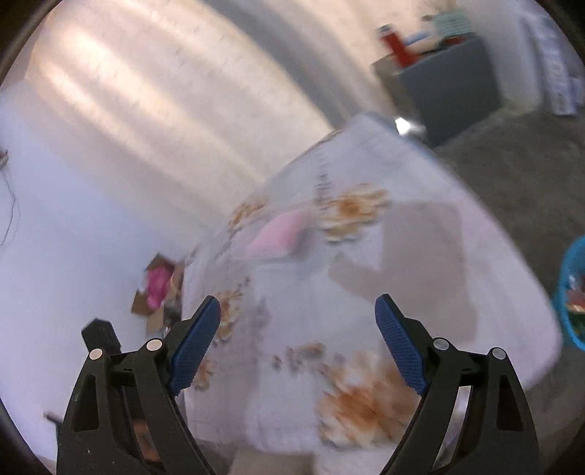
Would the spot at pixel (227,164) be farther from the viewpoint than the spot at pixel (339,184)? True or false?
True.
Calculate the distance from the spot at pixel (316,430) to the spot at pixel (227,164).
The distance from the spot at pixel (316,430) to the spot at pixel (227,164) is 113.8 centimetres.
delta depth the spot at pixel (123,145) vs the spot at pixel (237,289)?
The distance from the camera to the spot at pixel (123,145) minus the distance to the spot at pixel (237,289) comes out to 42.8 centimetres.
